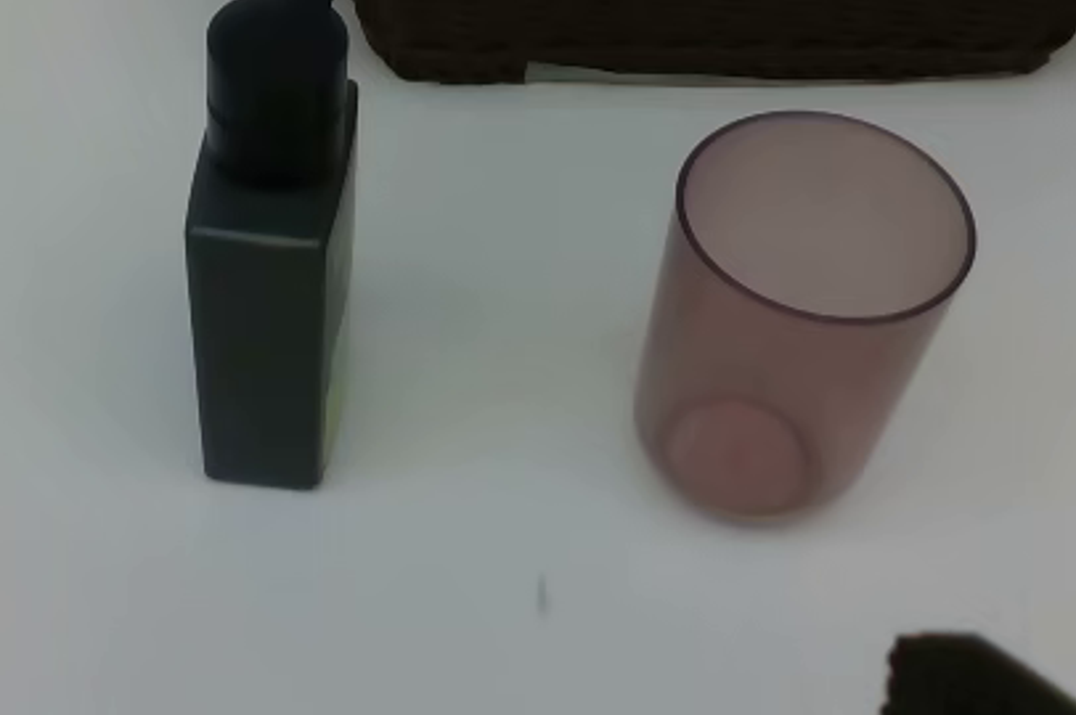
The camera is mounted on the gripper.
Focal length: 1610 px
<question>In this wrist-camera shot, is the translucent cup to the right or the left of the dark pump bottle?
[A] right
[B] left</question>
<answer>[A]</answer>
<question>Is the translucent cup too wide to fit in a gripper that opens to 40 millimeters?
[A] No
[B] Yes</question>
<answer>[B]</answer>
